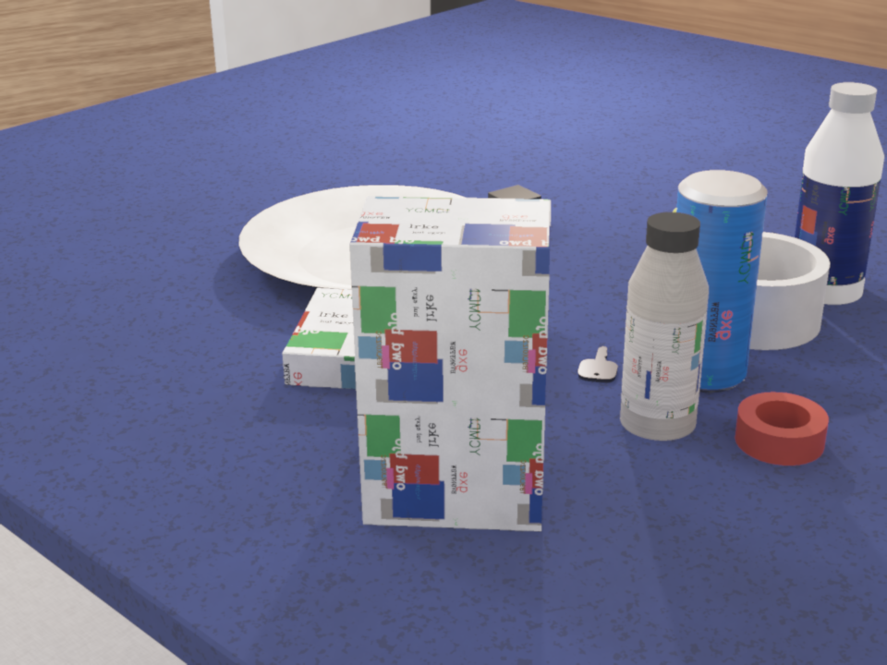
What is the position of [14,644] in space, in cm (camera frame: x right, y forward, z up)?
(-61.8, 180.0, -44.9)

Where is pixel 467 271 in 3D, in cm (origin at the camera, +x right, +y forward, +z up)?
(1.2, 60.4, 3.0)

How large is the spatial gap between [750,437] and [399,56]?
924mm

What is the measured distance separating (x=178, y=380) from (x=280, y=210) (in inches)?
9.90

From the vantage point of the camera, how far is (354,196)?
3.494ft

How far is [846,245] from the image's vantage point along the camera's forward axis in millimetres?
890

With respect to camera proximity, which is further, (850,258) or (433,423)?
(850,258)

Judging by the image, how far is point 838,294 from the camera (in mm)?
908

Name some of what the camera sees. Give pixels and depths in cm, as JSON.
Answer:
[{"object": "key", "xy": [598, 368], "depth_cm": 82.4}]

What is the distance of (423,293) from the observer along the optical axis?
2.005 feet

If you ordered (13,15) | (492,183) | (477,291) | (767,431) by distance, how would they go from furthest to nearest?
(13,15)
(492,183)
(767,431)
(477,291)

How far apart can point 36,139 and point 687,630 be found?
3.005 feet

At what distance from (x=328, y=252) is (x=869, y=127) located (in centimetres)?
41.5

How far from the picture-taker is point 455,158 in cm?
120.1

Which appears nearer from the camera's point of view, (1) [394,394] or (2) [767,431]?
(1) [394,394]

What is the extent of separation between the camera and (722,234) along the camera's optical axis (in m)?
0.746

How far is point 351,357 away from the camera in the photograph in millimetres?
798

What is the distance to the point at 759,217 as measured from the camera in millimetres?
749
